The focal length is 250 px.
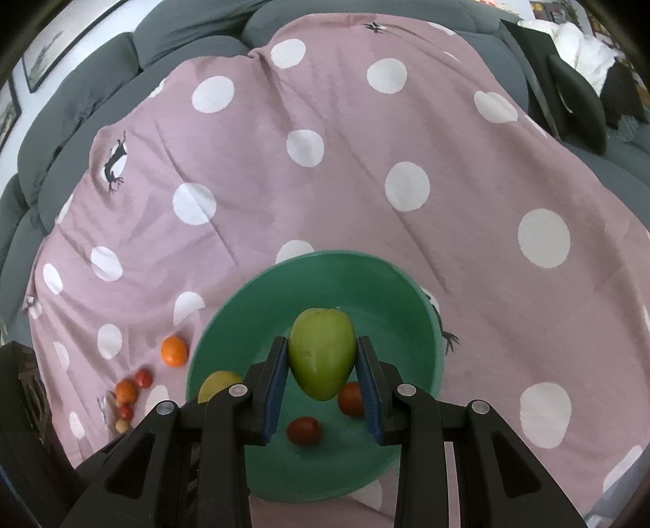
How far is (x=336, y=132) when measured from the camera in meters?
0.343

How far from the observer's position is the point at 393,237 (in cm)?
32.1

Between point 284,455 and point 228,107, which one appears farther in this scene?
point 228,107

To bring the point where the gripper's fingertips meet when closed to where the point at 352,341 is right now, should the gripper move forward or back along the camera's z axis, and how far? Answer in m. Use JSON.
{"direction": "back", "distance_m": 0.018}

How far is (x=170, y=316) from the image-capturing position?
1.250 ft

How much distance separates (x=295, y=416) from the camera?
0.209m

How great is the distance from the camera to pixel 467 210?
0.856 feet

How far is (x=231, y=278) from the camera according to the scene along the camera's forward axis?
390mm

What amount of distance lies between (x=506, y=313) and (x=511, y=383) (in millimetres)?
75

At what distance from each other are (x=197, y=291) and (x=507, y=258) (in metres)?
0.454

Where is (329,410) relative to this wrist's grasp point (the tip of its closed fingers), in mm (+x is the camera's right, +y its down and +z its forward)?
(4, 82, 74)

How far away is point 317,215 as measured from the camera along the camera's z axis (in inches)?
14.87

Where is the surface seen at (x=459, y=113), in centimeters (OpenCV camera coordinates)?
(18.3, -22.2, 24.6)

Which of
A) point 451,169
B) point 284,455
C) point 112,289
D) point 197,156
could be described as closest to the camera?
point 284,455

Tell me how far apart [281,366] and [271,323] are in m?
0.170

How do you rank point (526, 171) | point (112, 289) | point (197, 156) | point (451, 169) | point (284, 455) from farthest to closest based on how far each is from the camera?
point (112, 289), point (197, 156), point (451, 169), point (526, 171), point (284, 455)

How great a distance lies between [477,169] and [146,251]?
491mm

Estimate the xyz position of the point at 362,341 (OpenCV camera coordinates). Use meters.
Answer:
(0.018, 0.029, 0.112)

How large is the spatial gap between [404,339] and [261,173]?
0.308 m

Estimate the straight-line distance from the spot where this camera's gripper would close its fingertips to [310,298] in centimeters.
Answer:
13.4

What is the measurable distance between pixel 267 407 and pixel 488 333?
23.4 centimetres

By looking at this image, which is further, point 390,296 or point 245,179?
point 245,179

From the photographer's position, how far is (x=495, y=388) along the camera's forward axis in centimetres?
17.4

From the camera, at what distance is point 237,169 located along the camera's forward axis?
334 millimetres

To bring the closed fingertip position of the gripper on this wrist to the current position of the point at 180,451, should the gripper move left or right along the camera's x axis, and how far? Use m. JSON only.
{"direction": "left", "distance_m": 0.046}

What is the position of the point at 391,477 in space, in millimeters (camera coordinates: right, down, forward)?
(55, 162, 151)

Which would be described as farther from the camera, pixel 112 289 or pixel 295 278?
pixel 112 289
